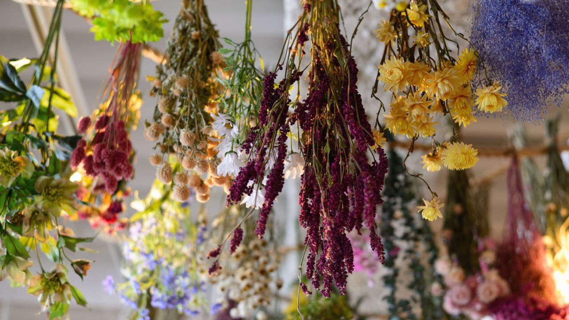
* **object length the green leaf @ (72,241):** 5.5 cm
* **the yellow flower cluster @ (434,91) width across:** 15.9 cm
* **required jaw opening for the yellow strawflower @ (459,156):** 4.6 cm
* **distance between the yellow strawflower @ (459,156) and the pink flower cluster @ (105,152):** 51.4 cm
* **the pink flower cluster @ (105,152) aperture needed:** 9.7 cm
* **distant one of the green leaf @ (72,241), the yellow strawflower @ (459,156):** the green leaf
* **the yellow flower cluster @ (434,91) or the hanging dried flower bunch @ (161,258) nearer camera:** the yellow flower cluster
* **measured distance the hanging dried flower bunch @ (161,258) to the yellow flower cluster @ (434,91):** 80.8 cm
